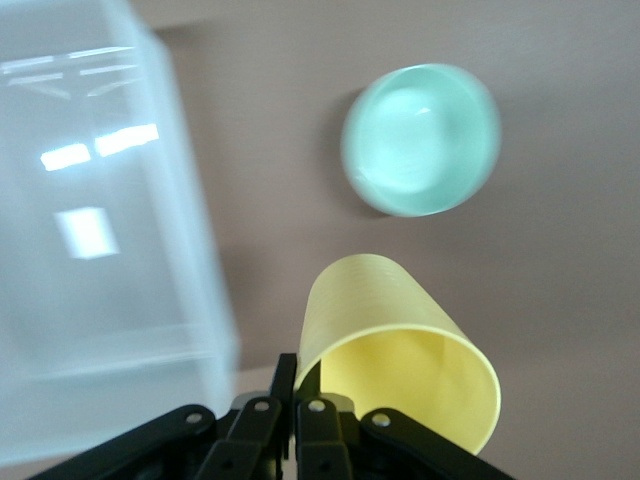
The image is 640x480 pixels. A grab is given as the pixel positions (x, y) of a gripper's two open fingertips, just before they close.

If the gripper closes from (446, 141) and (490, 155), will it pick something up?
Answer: Yes

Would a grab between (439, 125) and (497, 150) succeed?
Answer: Yes

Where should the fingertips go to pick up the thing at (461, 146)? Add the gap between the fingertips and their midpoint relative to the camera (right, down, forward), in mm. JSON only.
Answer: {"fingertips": [[407, 221], [412, 183]], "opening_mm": 36, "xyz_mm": [81, -39, 363]}

